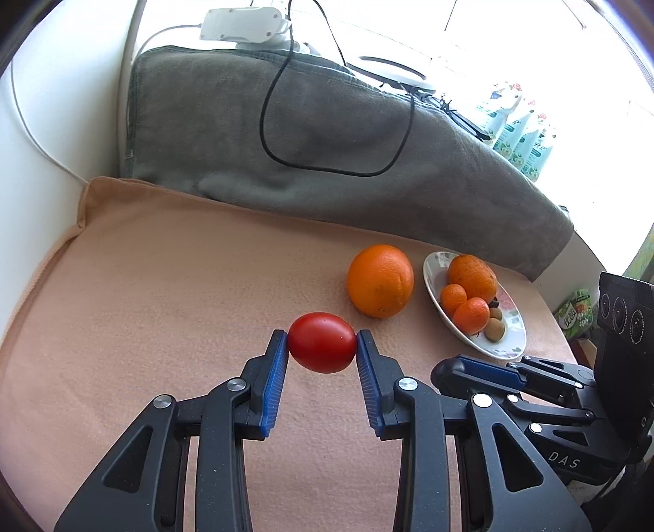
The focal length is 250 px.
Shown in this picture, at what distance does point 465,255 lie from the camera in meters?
0.286

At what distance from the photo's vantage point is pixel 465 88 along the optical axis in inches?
16.28

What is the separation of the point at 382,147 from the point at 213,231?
213mm

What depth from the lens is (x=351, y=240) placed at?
31.5 cm

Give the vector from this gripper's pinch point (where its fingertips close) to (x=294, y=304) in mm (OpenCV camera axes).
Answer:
(-24, -5, 95)

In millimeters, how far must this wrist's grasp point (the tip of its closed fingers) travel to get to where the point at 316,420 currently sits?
72

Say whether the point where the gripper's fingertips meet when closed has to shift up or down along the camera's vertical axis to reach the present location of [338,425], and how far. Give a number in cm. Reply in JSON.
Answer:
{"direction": "down", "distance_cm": 7.4}

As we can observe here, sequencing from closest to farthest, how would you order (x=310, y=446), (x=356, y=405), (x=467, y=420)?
1. (x=467, y=420)
2. (x=310, y=446)
3. (x=356, y=405)

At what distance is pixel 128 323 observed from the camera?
0.500 feet

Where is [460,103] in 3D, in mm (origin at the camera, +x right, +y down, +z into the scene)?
(329, -402, 433)

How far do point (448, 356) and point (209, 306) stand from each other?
0.774ft

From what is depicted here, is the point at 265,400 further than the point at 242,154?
No

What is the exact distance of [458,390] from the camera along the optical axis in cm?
12.5

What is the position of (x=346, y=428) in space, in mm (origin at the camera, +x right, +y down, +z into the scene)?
(17, 111, 154)

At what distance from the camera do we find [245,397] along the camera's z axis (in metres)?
0.075

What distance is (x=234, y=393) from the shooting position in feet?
0.242

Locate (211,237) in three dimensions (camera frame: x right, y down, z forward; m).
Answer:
(-0.119, -0.038, 0.251)

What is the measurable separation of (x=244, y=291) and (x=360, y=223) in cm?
17.2

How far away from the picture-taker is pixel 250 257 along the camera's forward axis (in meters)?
0.249

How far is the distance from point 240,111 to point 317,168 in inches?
4.38

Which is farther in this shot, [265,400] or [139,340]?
[139,340]

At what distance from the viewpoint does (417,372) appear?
20.5cm

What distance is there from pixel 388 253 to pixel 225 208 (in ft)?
0.647

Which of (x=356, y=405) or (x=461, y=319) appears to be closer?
(x=356, y=405)

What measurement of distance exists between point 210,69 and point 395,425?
12.72 inches

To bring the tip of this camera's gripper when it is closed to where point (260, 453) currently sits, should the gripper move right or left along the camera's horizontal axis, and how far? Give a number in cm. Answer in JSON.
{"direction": "left", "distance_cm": 3.8}

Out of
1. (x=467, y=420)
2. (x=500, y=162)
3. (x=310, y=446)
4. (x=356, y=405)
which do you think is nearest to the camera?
(x=467, y=420)
